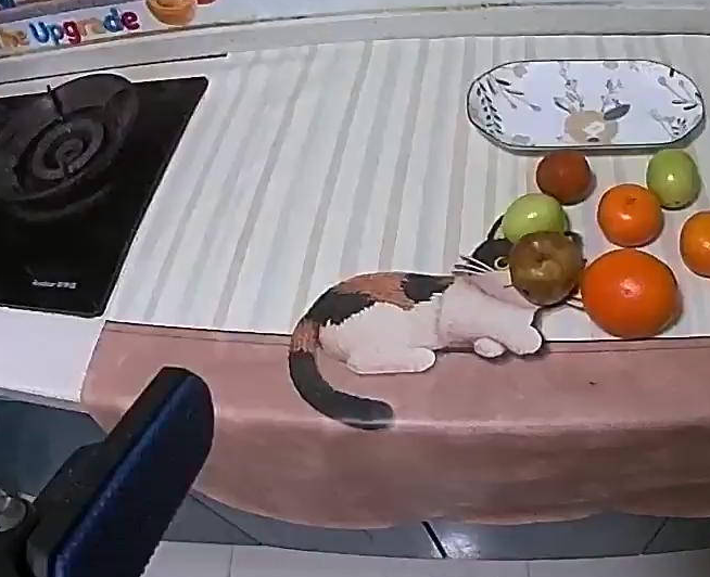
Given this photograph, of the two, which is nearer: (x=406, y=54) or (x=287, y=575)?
(x=406, y=54)

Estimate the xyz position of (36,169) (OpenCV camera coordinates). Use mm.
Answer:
(-436, -140, 818)

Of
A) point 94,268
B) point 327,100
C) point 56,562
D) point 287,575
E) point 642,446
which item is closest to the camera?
point 56,562

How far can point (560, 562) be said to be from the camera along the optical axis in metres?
1.139

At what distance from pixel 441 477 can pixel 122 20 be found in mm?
788

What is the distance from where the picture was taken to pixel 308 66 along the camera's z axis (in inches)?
34.21

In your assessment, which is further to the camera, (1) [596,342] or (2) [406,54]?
(2) [406,54]

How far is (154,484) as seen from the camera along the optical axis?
0.333ft

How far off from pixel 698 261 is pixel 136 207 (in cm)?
61.7

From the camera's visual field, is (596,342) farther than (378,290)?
No

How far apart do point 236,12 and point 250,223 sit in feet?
1.187

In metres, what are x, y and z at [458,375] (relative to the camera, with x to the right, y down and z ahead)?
(0.087, 0.076, 0.565)

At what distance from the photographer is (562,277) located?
0.557 meters

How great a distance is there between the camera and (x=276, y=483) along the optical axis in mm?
680

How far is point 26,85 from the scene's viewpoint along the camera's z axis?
1.003 m

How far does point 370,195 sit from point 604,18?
1.326 ft

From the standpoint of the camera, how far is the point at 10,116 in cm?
94.9

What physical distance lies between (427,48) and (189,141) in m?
0.338

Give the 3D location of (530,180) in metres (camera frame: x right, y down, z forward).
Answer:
(0.183, -0.112, 0.674)

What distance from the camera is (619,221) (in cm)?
58.0

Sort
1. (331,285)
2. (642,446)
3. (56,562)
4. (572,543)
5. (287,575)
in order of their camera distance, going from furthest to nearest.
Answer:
(287,575) > (572,543) > (331,285) > (642,446) > (56,562)

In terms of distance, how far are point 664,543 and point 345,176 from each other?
0.843 m

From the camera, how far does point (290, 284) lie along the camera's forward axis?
0.660m
